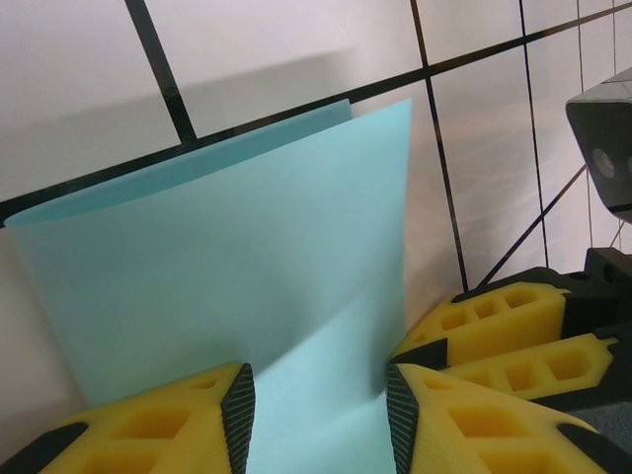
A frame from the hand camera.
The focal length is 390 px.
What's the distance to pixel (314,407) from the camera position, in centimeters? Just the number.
11.6

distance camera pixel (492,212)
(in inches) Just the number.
7.5

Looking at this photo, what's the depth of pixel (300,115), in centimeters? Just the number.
10.6

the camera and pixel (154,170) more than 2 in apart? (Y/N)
Y.

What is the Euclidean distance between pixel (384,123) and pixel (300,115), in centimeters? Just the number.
3.3

